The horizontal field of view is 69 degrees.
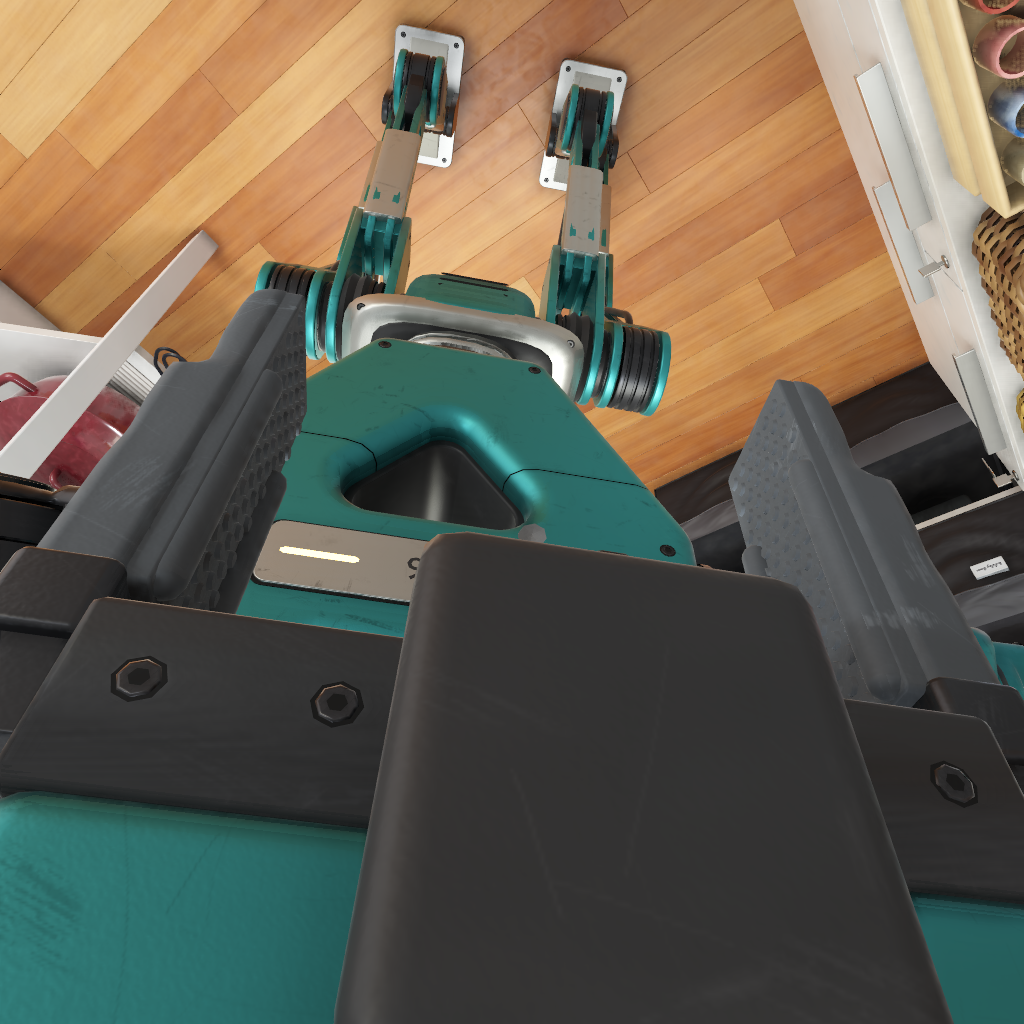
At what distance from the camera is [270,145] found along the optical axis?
136.2 cm

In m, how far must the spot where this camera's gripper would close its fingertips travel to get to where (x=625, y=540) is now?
0.258

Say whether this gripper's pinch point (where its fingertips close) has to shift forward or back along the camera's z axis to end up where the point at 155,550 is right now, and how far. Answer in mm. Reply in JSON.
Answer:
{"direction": "back", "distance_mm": 66}

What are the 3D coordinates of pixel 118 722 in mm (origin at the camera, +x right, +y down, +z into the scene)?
(-34, 18, 63)

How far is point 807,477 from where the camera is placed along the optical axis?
0.419 ft

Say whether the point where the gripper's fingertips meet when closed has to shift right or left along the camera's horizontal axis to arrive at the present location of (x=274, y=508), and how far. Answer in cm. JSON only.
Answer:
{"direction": "left", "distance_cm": 4.7}

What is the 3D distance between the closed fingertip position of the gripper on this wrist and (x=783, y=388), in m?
0.050

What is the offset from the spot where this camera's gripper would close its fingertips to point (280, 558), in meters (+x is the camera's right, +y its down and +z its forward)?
(-0.114, 0.047, 0.194)

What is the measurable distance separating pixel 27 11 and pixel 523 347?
1226mm

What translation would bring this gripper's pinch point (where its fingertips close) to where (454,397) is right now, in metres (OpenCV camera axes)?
(-0.042, -0.049, 0.320)

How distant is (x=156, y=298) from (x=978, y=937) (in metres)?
1.441

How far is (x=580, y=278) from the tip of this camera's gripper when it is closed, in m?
0.642

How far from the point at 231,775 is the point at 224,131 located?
1556 millimetres

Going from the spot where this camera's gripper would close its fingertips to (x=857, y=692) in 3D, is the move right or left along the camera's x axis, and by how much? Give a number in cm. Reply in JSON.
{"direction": "right", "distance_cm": 4.5}

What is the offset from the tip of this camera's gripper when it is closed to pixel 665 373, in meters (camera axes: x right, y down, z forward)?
(0.140, -0.106, 0.540)

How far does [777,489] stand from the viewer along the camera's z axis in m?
0.142

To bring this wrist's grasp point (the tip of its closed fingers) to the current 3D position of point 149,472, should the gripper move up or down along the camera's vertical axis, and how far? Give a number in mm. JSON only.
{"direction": "down", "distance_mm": 19}

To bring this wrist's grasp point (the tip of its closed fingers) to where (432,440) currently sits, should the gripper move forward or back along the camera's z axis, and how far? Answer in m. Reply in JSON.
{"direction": "forward", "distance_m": 0.316}

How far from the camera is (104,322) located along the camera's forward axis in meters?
1.621

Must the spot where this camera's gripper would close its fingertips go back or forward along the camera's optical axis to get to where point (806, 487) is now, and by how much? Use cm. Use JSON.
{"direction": "back", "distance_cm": 3.0}
